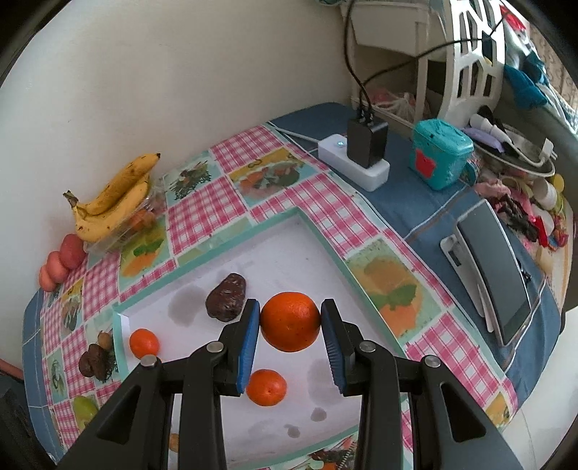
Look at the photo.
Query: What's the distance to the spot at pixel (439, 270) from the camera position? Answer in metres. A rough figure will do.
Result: about 0.22 metres
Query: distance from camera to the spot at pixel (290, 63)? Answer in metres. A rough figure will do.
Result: about 0.36 metres
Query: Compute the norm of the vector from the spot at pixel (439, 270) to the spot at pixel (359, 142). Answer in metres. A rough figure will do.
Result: about 0.19 metres
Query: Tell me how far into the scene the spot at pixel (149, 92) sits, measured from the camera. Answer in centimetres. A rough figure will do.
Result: about 28 centimetres
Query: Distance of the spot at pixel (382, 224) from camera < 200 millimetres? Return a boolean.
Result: false
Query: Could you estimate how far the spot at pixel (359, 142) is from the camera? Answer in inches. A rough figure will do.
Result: about 10 inches
